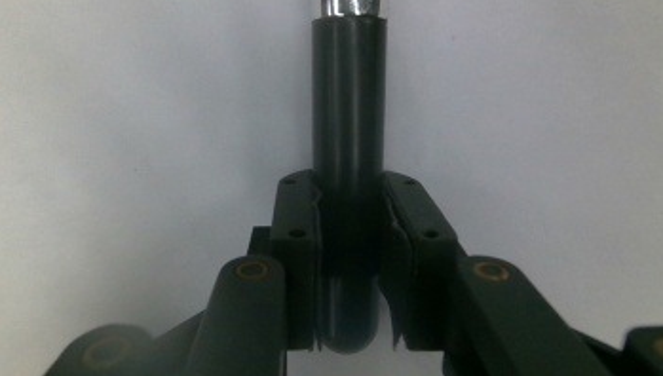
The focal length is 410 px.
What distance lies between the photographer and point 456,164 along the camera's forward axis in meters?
0.107

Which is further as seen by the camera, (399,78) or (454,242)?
(399,78)

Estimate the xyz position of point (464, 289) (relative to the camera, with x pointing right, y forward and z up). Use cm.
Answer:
(2.1, 6.6, -1.6)

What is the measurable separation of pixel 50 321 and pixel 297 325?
0.278 feet

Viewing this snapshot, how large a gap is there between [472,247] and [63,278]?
111 millimetres

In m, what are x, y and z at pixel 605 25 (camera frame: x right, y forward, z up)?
(0.066, 0.101, 0.039)

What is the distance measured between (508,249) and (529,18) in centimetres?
5.8

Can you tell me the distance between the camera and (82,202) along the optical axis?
4.18 inches

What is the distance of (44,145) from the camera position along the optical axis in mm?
103

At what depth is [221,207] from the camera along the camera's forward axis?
10.7 centimetres

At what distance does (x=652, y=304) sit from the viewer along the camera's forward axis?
11.5 centimetres

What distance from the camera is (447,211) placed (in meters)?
0.109

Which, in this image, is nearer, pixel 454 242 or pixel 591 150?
pixel 454 242

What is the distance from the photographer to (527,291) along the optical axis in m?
0.065

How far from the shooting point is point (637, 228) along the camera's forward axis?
11.1 cm

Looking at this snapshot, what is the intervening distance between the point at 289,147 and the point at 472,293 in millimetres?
58
